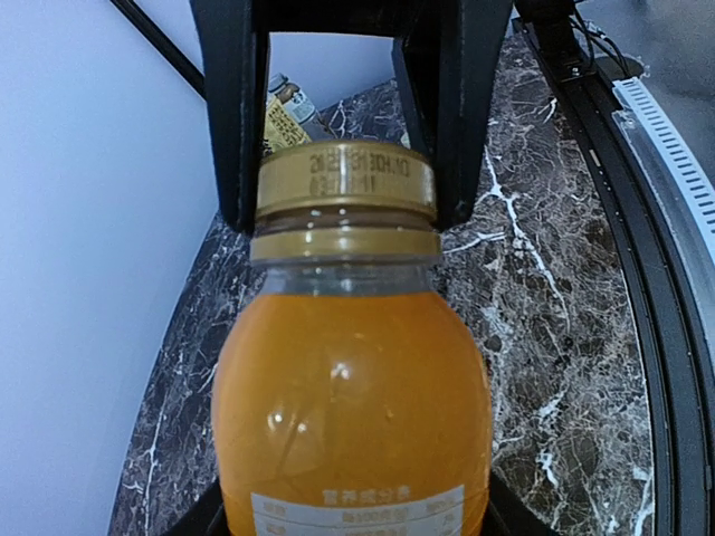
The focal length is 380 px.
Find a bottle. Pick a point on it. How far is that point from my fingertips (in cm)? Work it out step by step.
Where the fingertips would meet: at (357, 472), depth ≈ 9.2 cm
Bottle: at (351, 408), depth ≈ 5.6 cm
Forward = object depth - fingertip depth = 5.6 - 9.2 = -3.6 cm
Right of the fingertips ≈ -0.2 cm
Down from the fingertips ≈ -3.3 cm
Total distance = sqrt(forward^2 + right^2 + down^2) = sqrt((-3.6)^2 + (-0.2)^2 + (-3.3)^2) = 4.9 cm
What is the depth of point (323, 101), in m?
0.89
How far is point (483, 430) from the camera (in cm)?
6.7
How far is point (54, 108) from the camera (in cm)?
53.2
